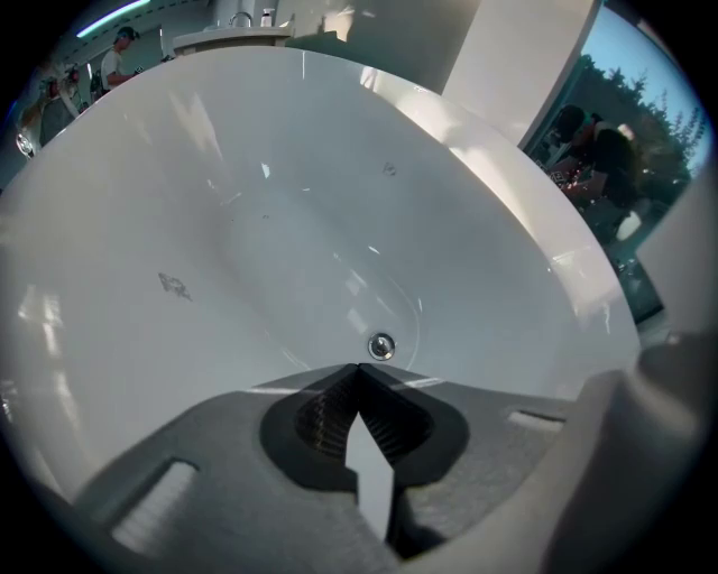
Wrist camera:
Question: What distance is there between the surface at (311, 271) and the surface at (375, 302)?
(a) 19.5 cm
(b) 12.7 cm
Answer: a

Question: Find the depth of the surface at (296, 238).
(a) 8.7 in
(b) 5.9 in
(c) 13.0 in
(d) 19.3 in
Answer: d

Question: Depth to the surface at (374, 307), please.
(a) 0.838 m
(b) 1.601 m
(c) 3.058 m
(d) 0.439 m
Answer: d

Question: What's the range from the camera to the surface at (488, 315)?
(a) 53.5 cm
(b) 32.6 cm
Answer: b

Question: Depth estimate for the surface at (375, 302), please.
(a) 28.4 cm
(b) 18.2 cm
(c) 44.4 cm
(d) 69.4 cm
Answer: c

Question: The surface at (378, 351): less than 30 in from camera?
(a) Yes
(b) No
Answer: a

